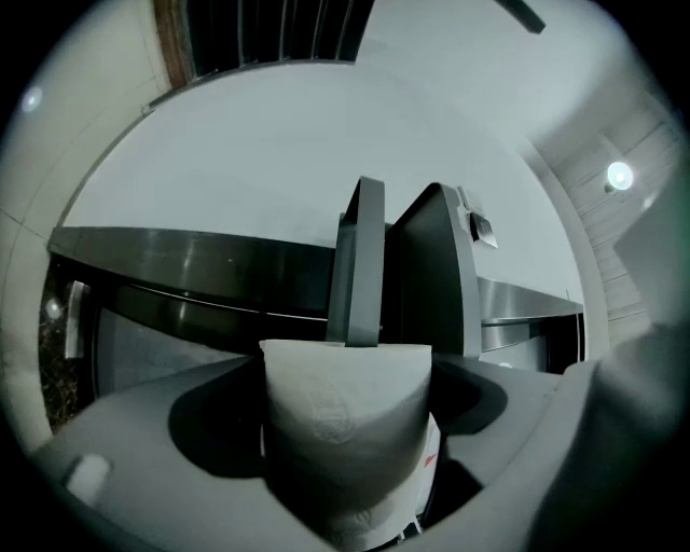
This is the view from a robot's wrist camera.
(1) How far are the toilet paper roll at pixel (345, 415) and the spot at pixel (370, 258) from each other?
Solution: 8.4 cm
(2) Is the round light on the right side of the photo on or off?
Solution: The round light is on.
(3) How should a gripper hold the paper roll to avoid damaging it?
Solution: Gently, without crushing it
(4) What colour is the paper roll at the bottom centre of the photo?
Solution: The paper roll is white.
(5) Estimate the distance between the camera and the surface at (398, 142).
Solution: 35.8 cm
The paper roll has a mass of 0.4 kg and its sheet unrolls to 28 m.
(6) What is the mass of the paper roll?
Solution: The paper roll has a mass of 0.4 kg.
